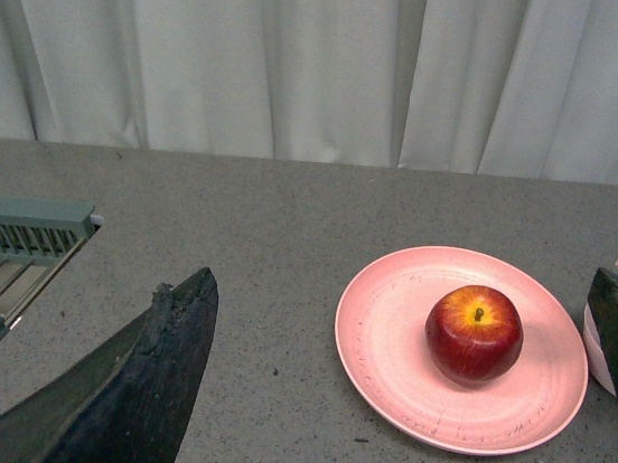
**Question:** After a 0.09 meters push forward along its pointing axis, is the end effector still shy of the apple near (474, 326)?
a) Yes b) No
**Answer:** a) Yes

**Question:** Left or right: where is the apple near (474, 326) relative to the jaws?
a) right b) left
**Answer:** a) right

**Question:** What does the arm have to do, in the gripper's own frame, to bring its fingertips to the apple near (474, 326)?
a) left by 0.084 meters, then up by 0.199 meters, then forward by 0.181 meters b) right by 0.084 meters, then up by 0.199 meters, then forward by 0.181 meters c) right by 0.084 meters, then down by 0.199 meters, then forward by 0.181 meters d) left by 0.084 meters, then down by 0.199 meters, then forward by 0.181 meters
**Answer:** c) right by 0.084 meters, then down by 0.199 meters, then forward by 0.181 meters

